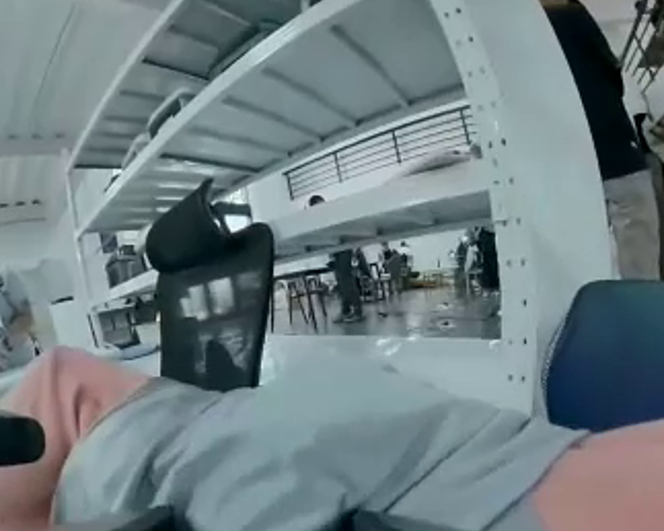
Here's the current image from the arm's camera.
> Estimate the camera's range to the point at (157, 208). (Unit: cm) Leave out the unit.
153.4
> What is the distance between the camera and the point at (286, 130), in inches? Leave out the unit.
45.5
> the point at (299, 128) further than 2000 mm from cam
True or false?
false
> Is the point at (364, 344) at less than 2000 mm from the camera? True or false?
true
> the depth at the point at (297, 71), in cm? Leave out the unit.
80.2
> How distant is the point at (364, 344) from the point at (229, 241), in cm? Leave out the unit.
70.7
